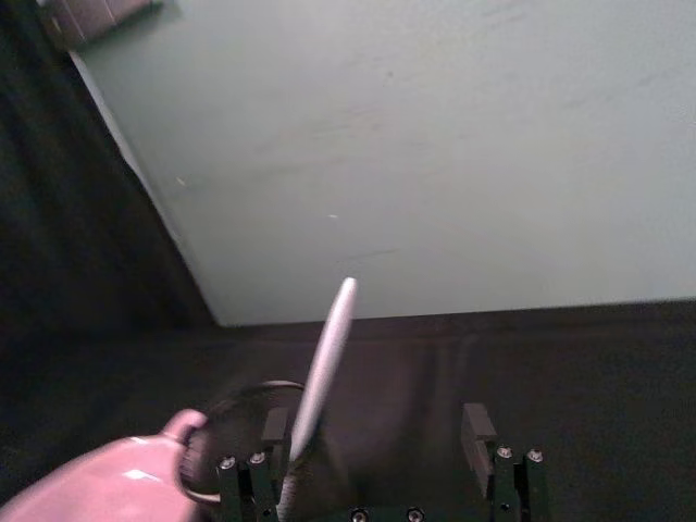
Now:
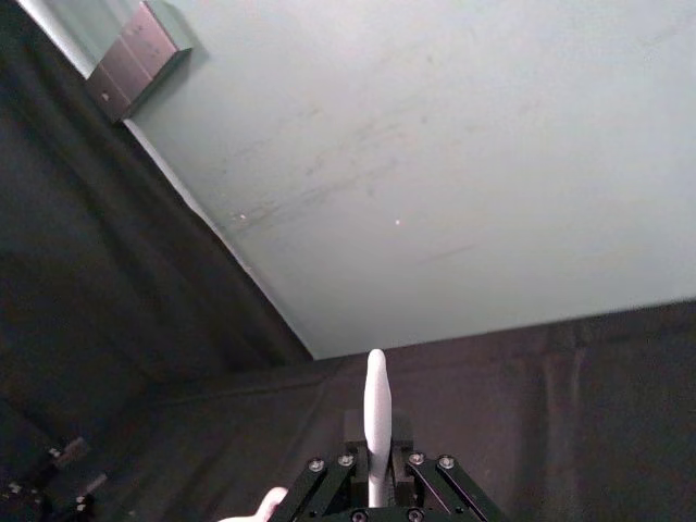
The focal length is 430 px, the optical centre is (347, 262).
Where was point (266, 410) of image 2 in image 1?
[177, 363]
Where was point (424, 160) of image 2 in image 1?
[368, 163]
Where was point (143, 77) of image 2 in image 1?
[104, 16]
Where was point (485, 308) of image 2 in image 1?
[396, 310]
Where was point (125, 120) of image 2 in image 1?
[72, 52]
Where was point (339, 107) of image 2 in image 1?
[300, 96]
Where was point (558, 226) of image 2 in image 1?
[470, 246]
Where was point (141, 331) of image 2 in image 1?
[46, 275]
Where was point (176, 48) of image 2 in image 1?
[150, 1]
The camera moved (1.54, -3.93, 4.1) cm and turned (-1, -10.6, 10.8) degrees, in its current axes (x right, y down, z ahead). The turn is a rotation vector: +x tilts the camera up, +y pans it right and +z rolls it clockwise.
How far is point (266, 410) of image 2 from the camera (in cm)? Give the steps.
In image 1: (177, 363)
Lens distortion: small
Without the rotation = (177, 363) rotated by (1, 10.6, -10.8) degrees = (283, 372)
Parallax in y = 372 - 410 = -38 px
Pixels from centre = 372 - 262 = 110 px
Depth = (focal length * move down - pixels from centre * move ahead) / parallax = (430 * (-3.93) - 110 * 4.1) / (-38) = (-1689.9 - 451) / (-38) = -2140.9 / (-38) = 56.3 cm
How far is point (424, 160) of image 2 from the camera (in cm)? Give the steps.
In image 1: (368, 163)
Lens distortion: small
Without the rotation = (368, 163) rotated by (1, 10.6, -10.8) degrees = (429, 143)
Parallax in y = 143 - 160 = -17 px
Pixels from centre = 143 - 262 = -119 px
Depth = (focal length * move down - pixels from centre * move ahead) / parallax = (430 * (-3.93) - (-119) * 4.1) / (-17) = (-1689.9 - (-487.9)) / (-17) = -1202 / (-17) = 70.7 cm
